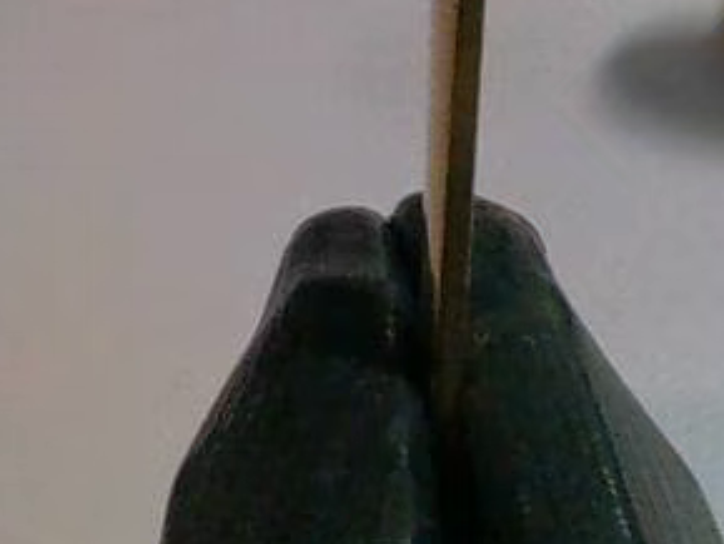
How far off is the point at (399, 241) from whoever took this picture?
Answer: Close to 8.6 cm.
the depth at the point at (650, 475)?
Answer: About 6.5 cm from the camera.
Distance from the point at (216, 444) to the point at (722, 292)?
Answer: About 21.4 cm.
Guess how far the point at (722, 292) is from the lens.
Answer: 25.9 cm or so.
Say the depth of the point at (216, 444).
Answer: Maybe 6.9 cm.
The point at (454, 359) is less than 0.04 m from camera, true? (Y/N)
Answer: N
